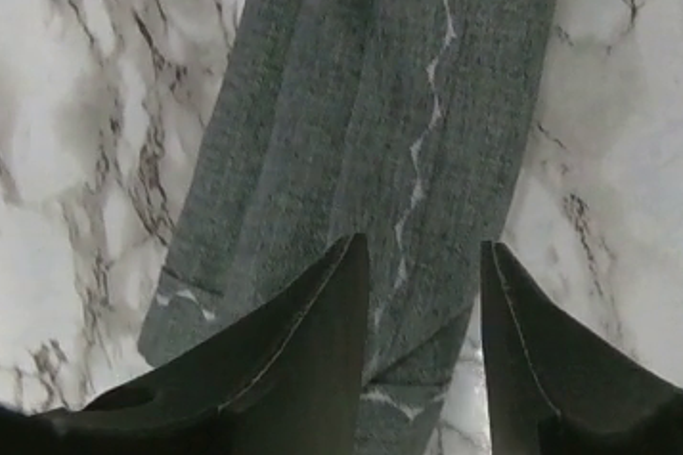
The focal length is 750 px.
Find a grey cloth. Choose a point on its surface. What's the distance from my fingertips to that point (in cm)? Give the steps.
Where the fingertips would meet: at (416, 260), depth ≈ 14.9 cm
Grey cloth: at (374, 113), depth ≈ 20.4 cm
Forward = object depth - fingertip depth = 20.4 - 14.9 = 5.5 cm
Right of the fingertips ≈ -1.4 cm
Down from the fingertips ≈ -3.3 cm
Total distance = √(forward² + right² + down²) = √(5.5² + (-1.4)² + (-3.3)²) = 6.6 cm
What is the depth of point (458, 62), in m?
0.207
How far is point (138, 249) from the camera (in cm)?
24.7
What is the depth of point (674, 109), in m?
0.220
